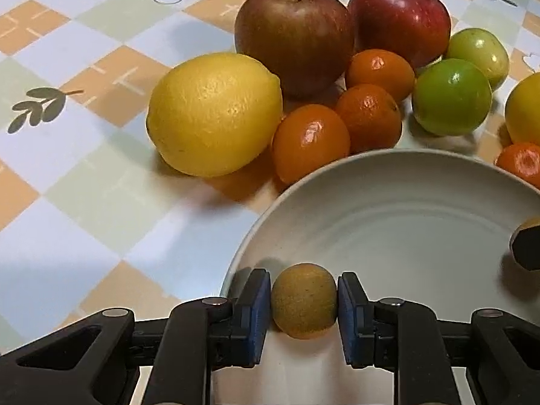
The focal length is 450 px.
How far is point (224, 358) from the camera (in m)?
0.102
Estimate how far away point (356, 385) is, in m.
0.161
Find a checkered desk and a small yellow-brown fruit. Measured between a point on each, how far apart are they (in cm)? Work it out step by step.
Checkered desk: at (7, 141), depth ≈ 20.5 cm
Small yellow-brown fruit: at (303, 308), depth ≈ 14.1 cm
Difference in the image plane ≈ 16.9 cm
Depth difference = 20.5 − 14.1 = 6.4 cm
Distance = √(difference in the image plane² + depth difference²) = √(16.9² + 6.4²) = 18.1 cm
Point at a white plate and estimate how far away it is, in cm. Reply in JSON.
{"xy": [406, 213], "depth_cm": 21.5}
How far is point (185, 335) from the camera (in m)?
0.087
